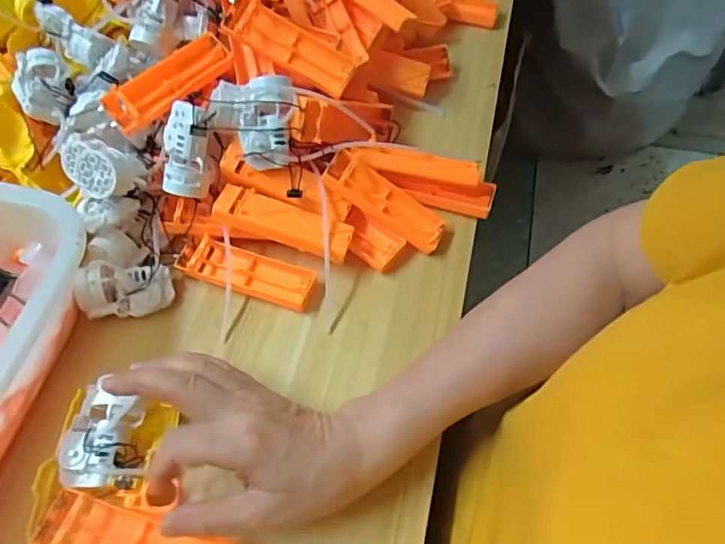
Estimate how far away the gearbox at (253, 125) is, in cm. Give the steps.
Edge pixels: (261, 76), (261, 171)
True span ~ 7.4 cm
Span in the image = 171 - 76 = 95 px
Focal length ~ 540 px
Depth = focal length * true span / span in the image = 540 * 7.4 / 95 = 42.1 cm
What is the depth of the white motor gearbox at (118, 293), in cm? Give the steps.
Edge pixels: (74, 291), (174, 288)
True span ~ 7.8 cm
Span in the image = sqrt((174 - 74)**2 + (291 - 288)**2) = 100 px
Depth = focal length * true span / span in the image = 540 * 7.8 / 100 = 42.1 cm
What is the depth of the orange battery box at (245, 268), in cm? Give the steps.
Edge pixels: (183, 251), (314, 294)
True span ~ 11.0 cm
Span in the image = sqrt((314 - 183)**2 + (294 - 251)**2) = 138 px
Depth = focal length * true span / span in the image = 540 * 11.0 / 138 = 43.0 cm
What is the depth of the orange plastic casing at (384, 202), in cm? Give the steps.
Edge pixels: (330, 164), (439, 242)
True span ~ 11.1 cm
Span in the image = sqrt((439 - 330)**2 + (242 - 164)**2) = 134 px
Depth = focal length * true span / span in the image = 540 * 11.1 / 134 = 44.7 cm
